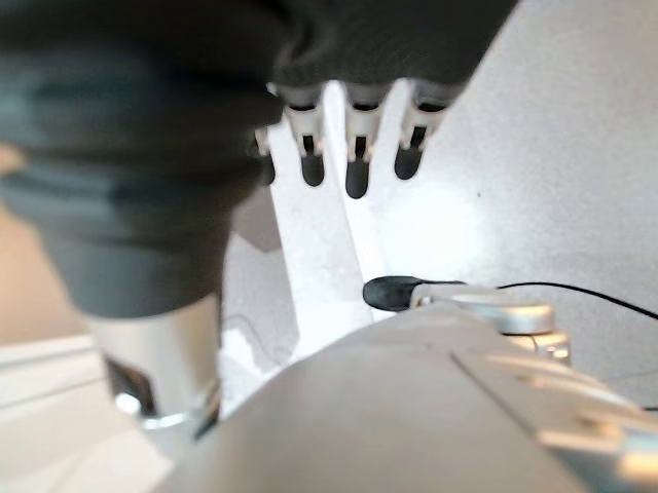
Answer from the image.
please estimate depth for the spot at pixel (259,220)
Use cm. Don't use digits.
Seventy-four centimetres.

How far would I have to move to get from the spot at pixel (273,243) to the spot at pixel (292,256) in a straight line in cm? Don't use digits.
Five centimetres.

Which of these two is further from the camera: the spot at pixel (455,202), the spot at pixel (206,370)?
The spot at pixel (455,202).

Work out how far the spot at pixel (464,290) is from the camera's viewpoint. Use cm. Don't use digits.
Thirty-three centimetres.

How far is the spot at pixel (273,243) from where the picture was taken in cm? Don't use digits.
Seventy-one centimetres.

